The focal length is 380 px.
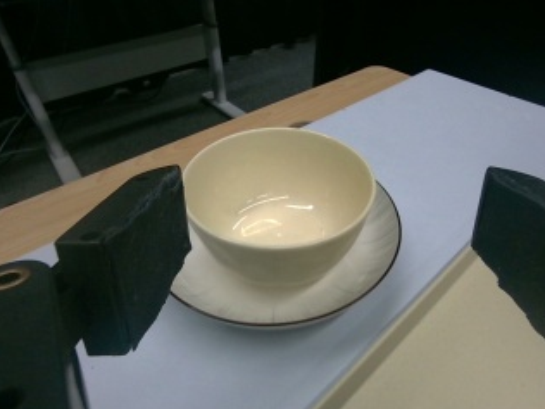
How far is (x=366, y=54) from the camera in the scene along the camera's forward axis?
42.20 inches

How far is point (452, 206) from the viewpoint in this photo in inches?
12.56

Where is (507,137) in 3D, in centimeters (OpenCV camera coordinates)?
(26.8, -7.7, 40.2)

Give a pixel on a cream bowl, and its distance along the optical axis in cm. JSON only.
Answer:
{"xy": [280, 201], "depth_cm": 30.3}

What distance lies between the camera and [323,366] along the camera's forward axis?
0.218 meters

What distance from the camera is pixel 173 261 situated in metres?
0.094

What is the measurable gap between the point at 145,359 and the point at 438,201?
26.2 centimetres

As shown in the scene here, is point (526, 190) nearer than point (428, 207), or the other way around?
point (526, 190)

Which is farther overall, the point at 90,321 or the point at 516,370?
the point at 516,370

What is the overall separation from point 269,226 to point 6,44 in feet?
4.558

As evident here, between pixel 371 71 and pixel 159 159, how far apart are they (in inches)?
14.55

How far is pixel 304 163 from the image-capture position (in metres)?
0.284

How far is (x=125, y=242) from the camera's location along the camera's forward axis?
0.073 m

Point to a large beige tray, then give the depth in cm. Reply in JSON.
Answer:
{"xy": [459, 361], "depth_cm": 21.2}

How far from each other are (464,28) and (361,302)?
79.0 cm

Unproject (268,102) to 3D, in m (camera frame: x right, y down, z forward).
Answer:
(-0.018, -0.507, 1.876)

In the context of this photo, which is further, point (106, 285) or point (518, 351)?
point (518, 351)

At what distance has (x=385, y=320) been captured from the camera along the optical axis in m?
0.239

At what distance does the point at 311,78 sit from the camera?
6.826 ft

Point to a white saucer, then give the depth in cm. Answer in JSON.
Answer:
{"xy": [375, 257], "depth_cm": 25.7}
